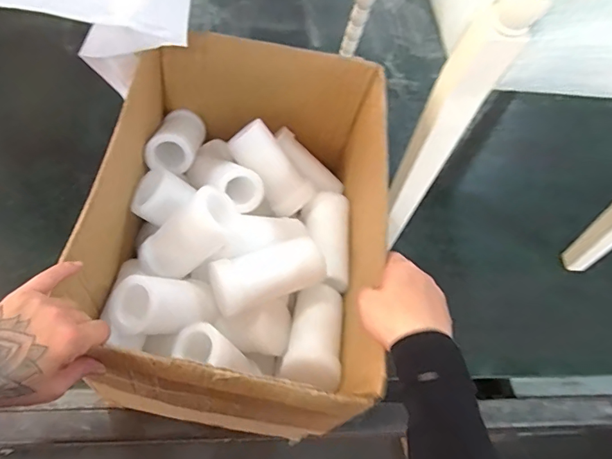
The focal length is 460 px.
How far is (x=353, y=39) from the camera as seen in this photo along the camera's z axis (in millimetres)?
1058

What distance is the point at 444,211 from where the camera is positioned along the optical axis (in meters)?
0.950

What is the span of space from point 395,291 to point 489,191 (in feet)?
2.257

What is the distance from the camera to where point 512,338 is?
2.909ft

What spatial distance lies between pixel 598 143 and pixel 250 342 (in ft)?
3.227

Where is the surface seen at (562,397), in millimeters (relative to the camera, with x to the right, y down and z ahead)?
(418, 281, 851)

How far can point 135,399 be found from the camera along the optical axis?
0.622 m

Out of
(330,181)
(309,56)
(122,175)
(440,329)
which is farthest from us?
(330,181)

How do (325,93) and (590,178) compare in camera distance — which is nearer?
(325,93)

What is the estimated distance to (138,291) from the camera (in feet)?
1.542

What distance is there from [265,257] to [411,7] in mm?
980

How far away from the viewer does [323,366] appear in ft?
1.762

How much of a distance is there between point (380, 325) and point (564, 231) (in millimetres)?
752

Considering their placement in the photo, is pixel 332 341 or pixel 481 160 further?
pixel 481 160

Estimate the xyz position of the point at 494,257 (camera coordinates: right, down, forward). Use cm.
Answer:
(35.0, 5.6, 96.2)

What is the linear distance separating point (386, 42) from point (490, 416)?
854 mm

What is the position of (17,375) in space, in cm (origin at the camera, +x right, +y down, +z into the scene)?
(-22.4, 11.3, 32.4)

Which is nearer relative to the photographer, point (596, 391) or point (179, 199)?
point (179, 199)

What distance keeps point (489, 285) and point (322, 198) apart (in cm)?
43.4

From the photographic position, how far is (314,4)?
3.967ft

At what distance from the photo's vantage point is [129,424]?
0.663m

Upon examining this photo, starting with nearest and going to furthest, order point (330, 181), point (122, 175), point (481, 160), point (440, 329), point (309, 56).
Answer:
point (440, 329) → point (122, 175) → point (309, 56) → point (330, 181) → point (481, 160)

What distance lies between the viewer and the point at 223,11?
1138 millimetres
